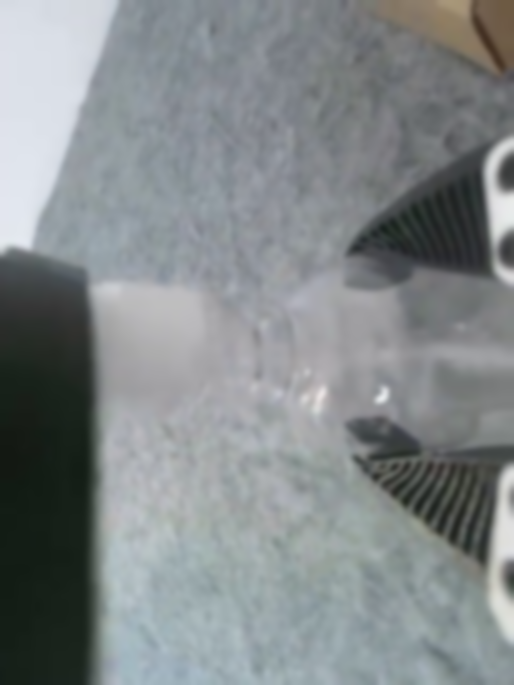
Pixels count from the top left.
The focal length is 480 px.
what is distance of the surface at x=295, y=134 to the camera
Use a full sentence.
The surface at x=295, y=134 is at a depth of 10.3 inches.
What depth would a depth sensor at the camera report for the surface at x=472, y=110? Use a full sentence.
The distance from the camera to the surface at x=472, y=110 comes out to 8.2 inches.
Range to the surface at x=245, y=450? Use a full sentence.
The range from the camera to the surface at x=245, y=450 is 11.2 inches.
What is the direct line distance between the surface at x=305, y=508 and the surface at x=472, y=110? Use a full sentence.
The Euclidean distance from the surface at x=305, y=508 to the surface at x=472, y=110 measures 8.2 inches.
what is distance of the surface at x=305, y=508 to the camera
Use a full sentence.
The estimated depth of the surface at x=305, y=508 from the camera is 10.2 inches.
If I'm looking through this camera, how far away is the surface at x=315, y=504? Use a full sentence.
The distance from the camera to the surface at x=315, y=504 comes out to 10.1 inches.
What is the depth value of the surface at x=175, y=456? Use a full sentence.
From the lens, the surface at x=175, y=456 is about 12.7 inches away.
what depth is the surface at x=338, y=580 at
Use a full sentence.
In this image, the depth of the surface at x=338, y=580 is roughly 9.8 inches.
